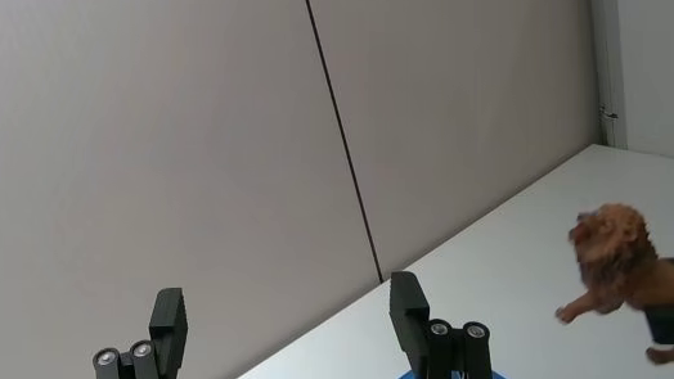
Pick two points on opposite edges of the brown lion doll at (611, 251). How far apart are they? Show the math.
Real size: about 5.0 cm
Opposite edges: (604, 206), (620, 305)
Apparent size = sqrt((620 - 604)^2 + (305 - 206)^2) = 100 px
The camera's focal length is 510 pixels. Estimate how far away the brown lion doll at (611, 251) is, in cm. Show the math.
Depth = focal length * real size / apparent size = 510 * 5.0 / 100 = 25.5 cm
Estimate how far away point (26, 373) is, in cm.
42.3
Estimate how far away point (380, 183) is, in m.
0.583
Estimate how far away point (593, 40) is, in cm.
72.3
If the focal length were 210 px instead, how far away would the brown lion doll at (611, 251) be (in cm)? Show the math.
Depth = focal length * real size / apparent size = 210 * 5.0 / 100 = 10.5 cm
